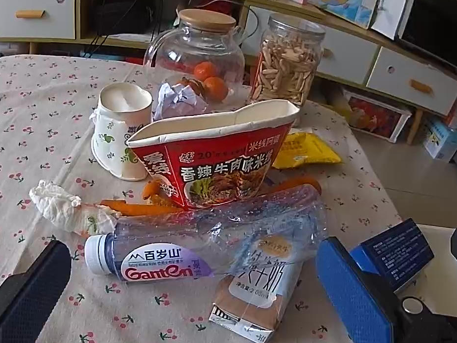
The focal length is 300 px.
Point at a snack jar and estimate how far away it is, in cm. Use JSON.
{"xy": [291, 51], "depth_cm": 38.2}
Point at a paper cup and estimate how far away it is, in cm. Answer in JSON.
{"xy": [121, 114], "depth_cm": 27.0}
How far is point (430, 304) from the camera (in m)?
0.229
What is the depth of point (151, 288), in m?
0.226
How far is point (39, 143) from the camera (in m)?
0.330
